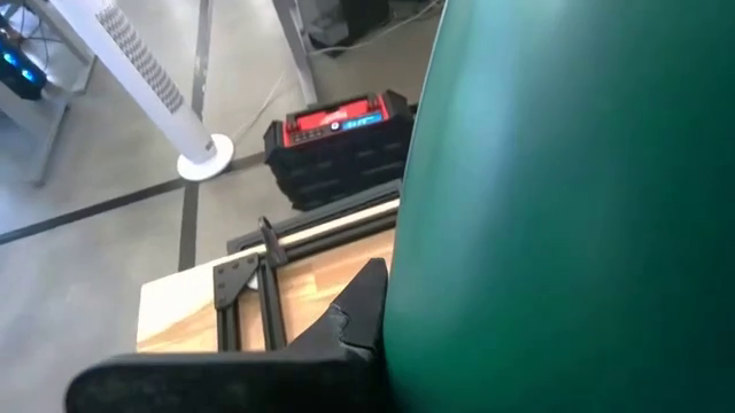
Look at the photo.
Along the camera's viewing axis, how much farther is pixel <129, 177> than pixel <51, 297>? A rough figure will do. 0.3 m
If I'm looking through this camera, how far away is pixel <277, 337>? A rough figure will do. 0.4 m
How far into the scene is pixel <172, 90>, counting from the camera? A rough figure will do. 1.5 m
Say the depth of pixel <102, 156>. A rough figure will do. 2.0 m
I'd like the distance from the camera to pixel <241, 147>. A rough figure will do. 1.8 m
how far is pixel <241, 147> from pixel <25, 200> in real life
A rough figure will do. 1.2 m
